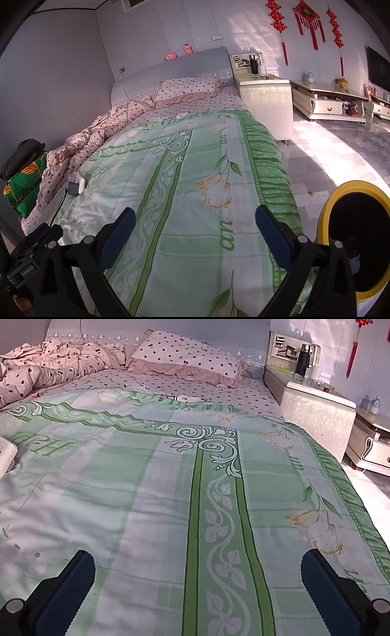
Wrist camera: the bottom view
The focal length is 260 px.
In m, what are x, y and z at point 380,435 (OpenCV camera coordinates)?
(1.551, -0.356, 1.725)

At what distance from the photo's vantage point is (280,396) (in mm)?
1296

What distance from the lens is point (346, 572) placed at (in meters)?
0.301

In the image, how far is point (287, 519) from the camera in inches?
16.17

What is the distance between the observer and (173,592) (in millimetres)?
272

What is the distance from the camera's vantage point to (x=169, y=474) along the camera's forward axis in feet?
1.630

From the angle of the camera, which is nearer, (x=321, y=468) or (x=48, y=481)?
(x=48, y=481)

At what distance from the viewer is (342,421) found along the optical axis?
1.242 m

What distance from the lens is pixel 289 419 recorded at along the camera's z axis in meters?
1.274

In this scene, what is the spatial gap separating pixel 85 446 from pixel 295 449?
51.8 cm

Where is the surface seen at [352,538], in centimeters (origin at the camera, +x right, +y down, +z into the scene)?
(26.7, 10.4, 36.9)

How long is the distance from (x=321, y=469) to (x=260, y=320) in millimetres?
1837

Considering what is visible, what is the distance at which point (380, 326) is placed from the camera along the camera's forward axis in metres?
1.743

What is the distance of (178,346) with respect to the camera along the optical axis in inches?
64.20

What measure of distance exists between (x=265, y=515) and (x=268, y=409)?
2.893 feet

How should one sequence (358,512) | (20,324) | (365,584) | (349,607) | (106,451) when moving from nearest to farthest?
(349,607) → (365,584) → (358,512) → (106,451) → (20,324)

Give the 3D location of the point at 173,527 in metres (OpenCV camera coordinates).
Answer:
(-0.031, 0.074, 0.377)

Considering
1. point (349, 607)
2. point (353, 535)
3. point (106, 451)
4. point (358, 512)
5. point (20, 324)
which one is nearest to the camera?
point (349, 607)

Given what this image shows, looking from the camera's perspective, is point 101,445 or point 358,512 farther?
point 101,445

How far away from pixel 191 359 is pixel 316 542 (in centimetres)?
151.1

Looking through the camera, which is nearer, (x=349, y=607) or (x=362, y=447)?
(x=349, y=607)

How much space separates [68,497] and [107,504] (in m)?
0.069

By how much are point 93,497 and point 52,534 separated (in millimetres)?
101
